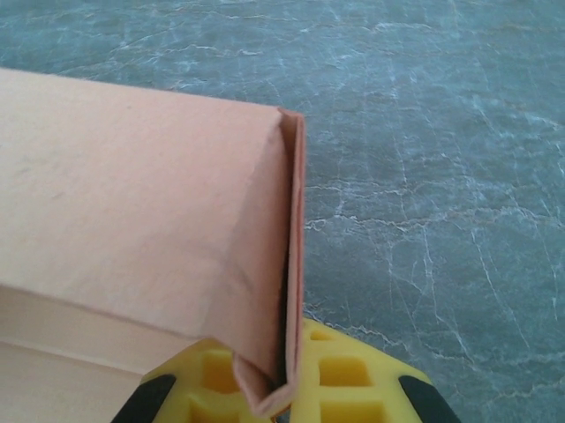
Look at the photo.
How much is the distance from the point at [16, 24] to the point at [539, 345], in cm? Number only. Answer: 36.8
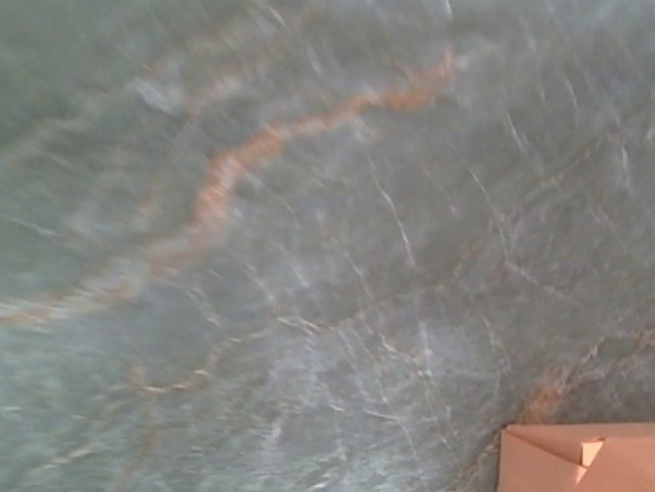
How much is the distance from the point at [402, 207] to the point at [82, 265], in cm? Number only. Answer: 8.4
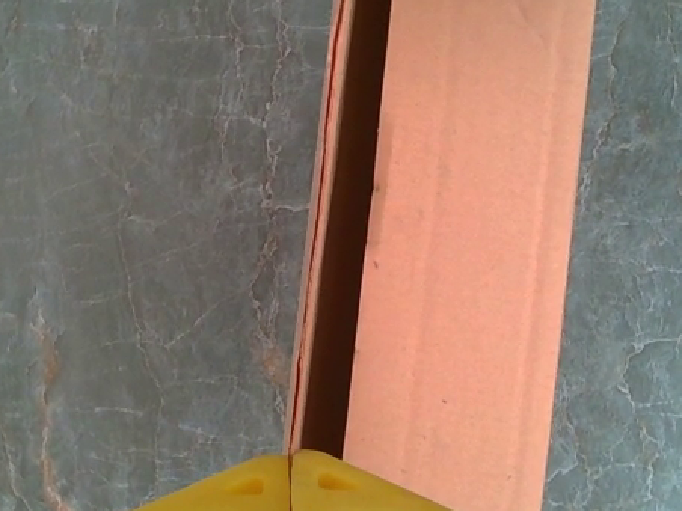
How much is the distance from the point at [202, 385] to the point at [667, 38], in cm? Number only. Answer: 21.0
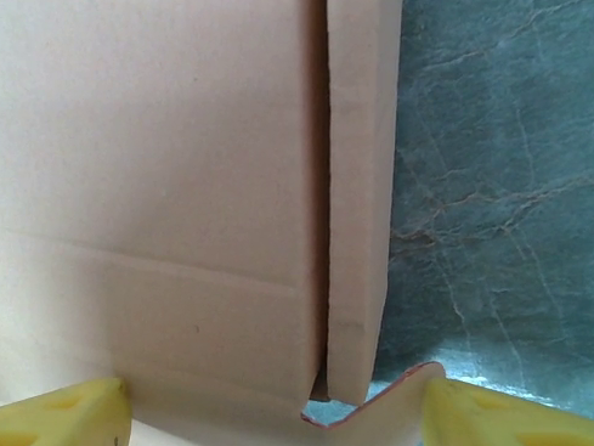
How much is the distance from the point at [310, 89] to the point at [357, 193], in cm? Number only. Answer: 1.7
